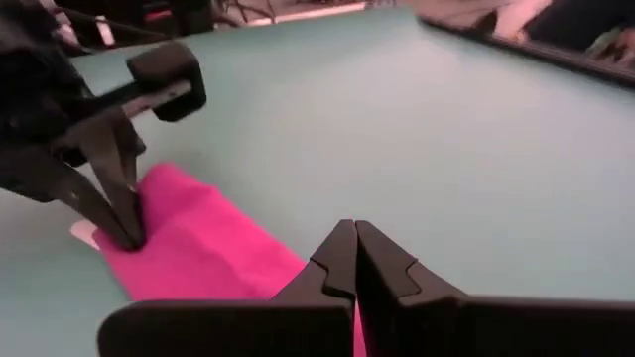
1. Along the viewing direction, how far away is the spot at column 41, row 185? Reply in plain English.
Roughly 0.197 meters from the viewpoint.
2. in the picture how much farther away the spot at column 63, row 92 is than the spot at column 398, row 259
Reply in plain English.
0.119 meters behind.
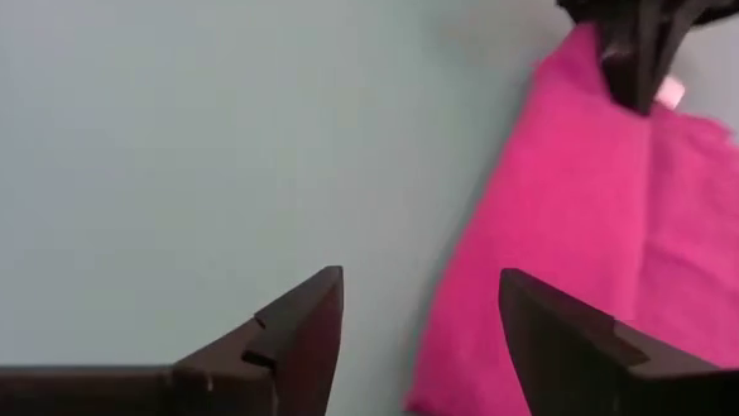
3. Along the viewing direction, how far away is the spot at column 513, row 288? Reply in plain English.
Roughly 0.094 meters from the viewpoint.
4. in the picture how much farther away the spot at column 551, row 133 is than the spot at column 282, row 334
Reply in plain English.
0.154 meters behind.
